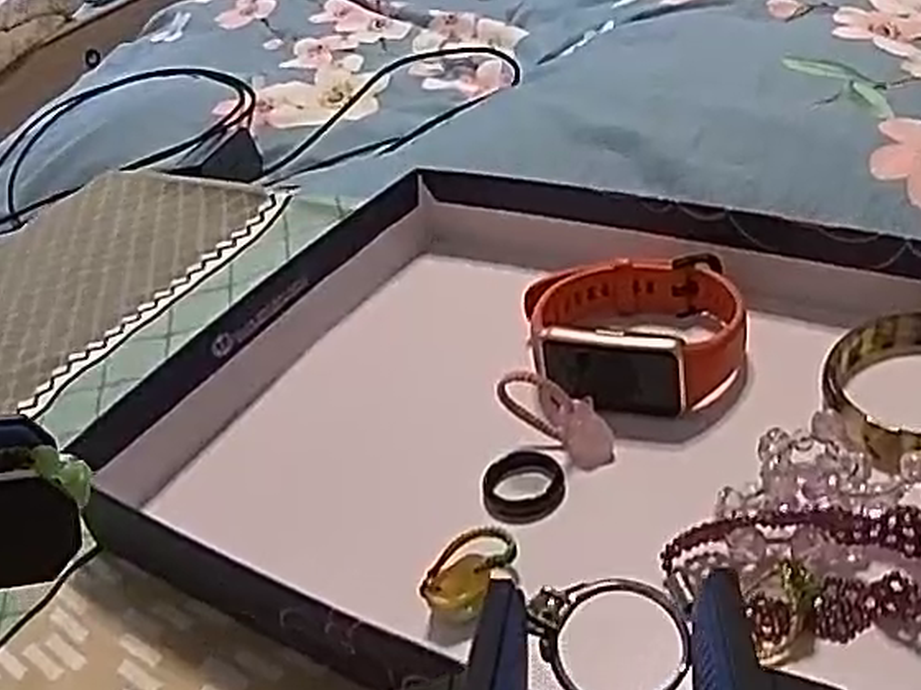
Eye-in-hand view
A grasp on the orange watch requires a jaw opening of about 6.1 cm.
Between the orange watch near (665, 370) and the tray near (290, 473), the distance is 11.7 cm.
